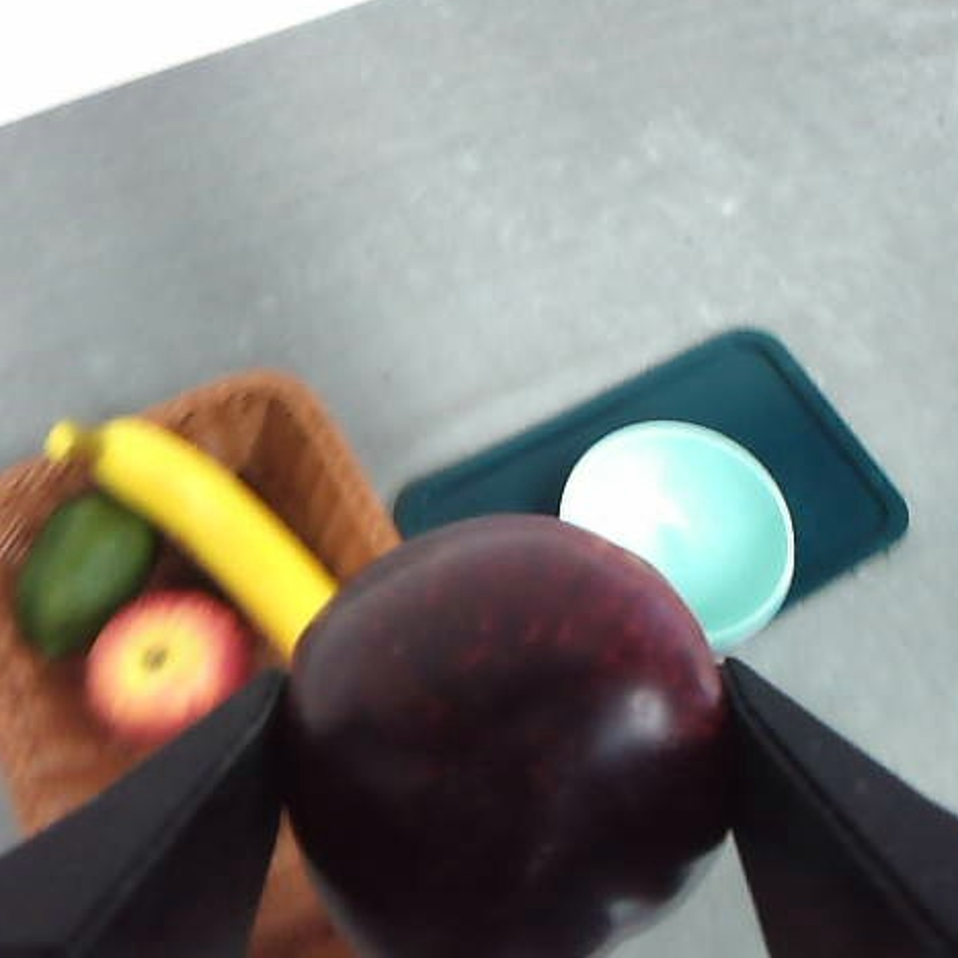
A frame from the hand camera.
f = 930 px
So is the teal bowl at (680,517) left of the fingers, or right of them? Use a full sentence.
=> Relative to the gripper, the teal bowl is on the right.
So is the wicker basket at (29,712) left of the fingers, or right of them? Use a full sentence.
=> Relative to the gripper, the wicker basket is on the left.
So is the green fruit left of the fingers, or right of them? Use a full sentence.
=> Relative to the gripper, the green fruit is on the left.
Along the line the hand is pointing, how far ahead of the fingertips does the wicker basket lie? Measure in millimeters. Use a full sentence.
=> Moving straight along its axis, the tool tip reaches the level of the wicker basket after 249 millimeters.
How far away along the pointing direction is the teal bowl from the gripper fingertips? Measure in millimeters. Use a full sentence.
=> The gripper's remaining advance to be level with the teal bowl is 380 millimeters.
how far till the fingertips are even with the green fruit
Measure in millimeters. Use a full sentence.
=> Depth-wise, along the approach, the green fruit lies in front of the fingers by 288 millimeters.
what sideways move puts the gripper in line with the plum? Measure in millimeters. Use a full sentence.
=> The side-to-side move that centers the gripper on the plum is 1 millimeter to the left.
